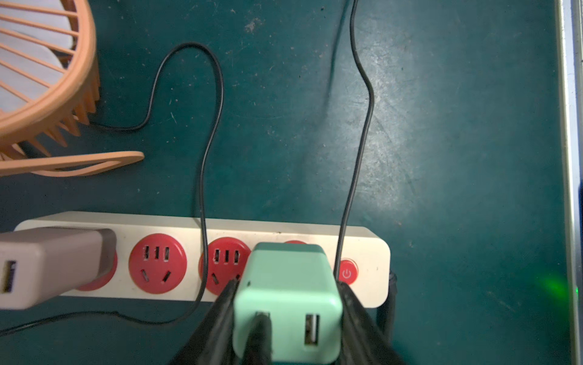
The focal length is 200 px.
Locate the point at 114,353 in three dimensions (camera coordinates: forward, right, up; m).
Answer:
(0.161, -0.137, -0.130)

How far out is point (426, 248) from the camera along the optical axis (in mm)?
171

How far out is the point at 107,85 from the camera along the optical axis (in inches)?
6.23

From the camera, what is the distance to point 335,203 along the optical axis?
0.167 metres

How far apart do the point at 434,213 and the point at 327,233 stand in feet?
0.331

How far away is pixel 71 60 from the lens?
11.0 cm

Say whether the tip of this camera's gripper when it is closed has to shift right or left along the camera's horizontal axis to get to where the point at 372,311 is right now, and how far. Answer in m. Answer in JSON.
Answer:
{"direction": "right", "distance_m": 0.069}

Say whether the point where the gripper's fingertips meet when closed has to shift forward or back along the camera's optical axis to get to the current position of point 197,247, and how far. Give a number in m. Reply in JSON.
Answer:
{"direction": "forward", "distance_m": 0.039}

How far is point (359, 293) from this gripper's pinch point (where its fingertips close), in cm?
6.7

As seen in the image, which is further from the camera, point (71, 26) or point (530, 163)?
point (530, 163)

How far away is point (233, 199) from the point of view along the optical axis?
163mm

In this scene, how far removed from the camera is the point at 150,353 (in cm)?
16.2

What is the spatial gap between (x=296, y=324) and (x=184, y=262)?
92 mm

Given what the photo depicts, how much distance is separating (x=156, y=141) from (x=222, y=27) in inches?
3.89

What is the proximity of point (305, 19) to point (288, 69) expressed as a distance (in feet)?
0.131

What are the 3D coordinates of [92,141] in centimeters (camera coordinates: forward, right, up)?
(15.8, -15.1, 2.5)

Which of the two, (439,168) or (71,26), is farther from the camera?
(439,168)

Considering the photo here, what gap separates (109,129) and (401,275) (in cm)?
25.6

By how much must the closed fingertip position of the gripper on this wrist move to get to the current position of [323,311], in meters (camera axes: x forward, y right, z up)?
(-0.023, 0.012, 0.006)

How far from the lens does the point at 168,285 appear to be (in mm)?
132

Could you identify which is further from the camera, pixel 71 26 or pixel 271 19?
pixel 271 19

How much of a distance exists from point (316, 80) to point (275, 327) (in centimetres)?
15.7

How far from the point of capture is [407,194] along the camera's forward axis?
17.0 centimetres

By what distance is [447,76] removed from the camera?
0.171 meters

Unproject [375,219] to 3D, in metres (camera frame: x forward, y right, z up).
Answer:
(0.169, 0.072, -0.033)
